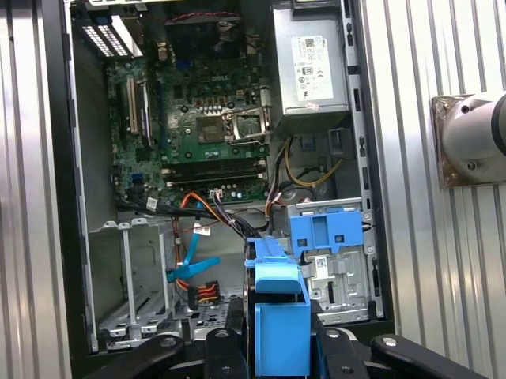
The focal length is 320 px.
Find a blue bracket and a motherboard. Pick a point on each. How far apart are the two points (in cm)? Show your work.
Blue bracket: pixel (334, 229), depth ≈ 35.3 cm
Motherboard: pixel (190, 120), depth ≈ 50.4 cm
Gap across the image ≈ 24.8 cm
Depth gap = 50.4 - 35.3 = 15.1 cm
Total distance = sqrt(gap across the image^2 + depth gap^2) = sqrt(24.8^2 + 15.1^2) = 29.0 cm
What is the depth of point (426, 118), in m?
0.544
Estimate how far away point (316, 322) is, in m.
0.128
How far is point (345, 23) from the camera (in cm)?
36.6
